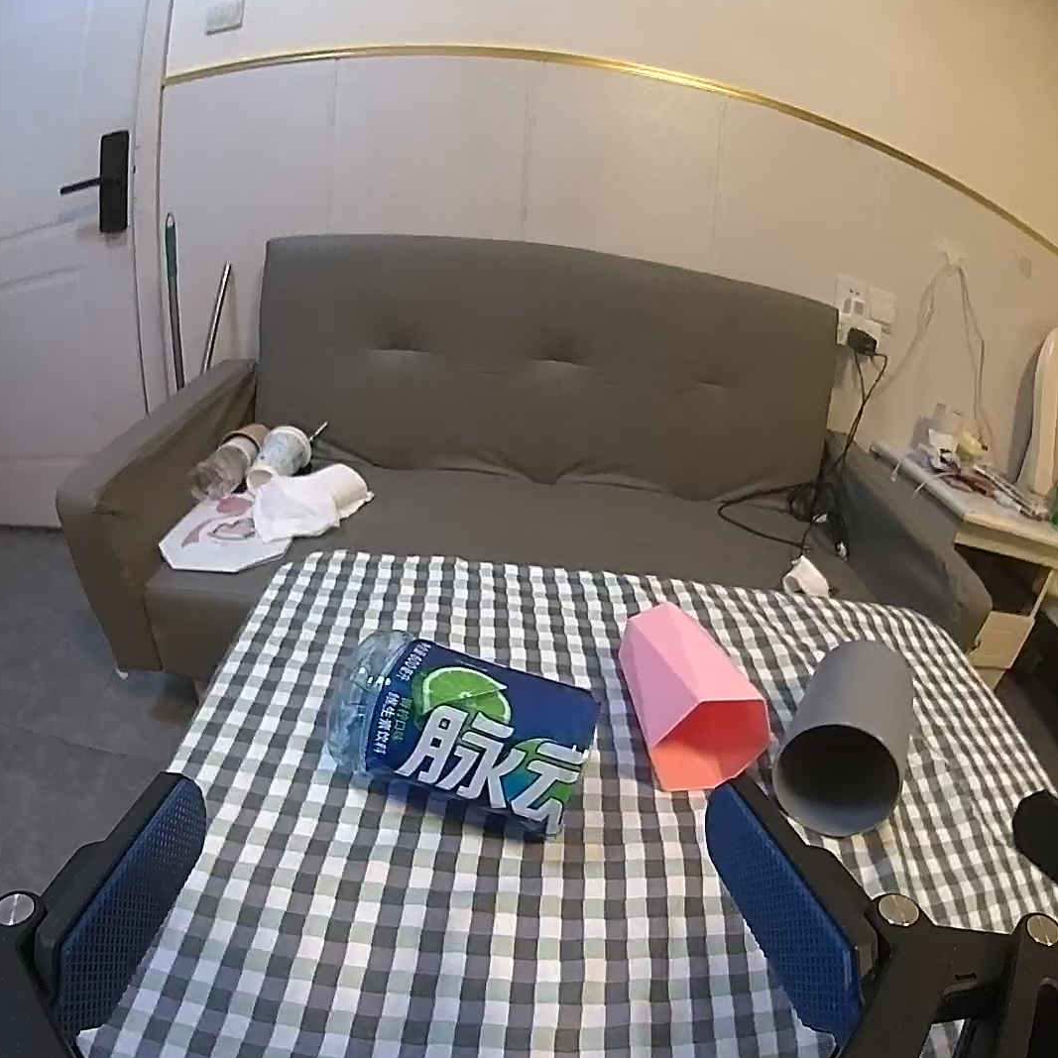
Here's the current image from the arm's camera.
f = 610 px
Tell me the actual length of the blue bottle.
Looks like 109 mm.
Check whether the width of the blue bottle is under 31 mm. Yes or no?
no
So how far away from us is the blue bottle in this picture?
Maybe 241 mm.
